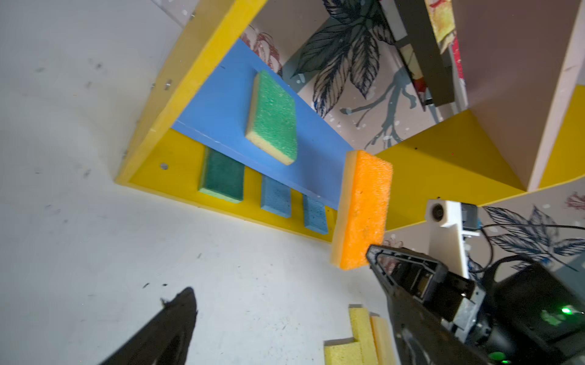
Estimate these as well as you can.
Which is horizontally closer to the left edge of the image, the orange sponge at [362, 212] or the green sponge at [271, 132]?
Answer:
The green sponge
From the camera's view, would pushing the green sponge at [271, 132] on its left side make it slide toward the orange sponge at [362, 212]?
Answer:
Yes
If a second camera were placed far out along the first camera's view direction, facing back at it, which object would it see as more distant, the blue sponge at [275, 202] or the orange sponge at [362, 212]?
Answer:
The orange sponge
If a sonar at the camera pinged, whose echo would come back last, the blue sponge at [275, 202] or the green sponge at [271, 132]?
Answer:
The blue sponge
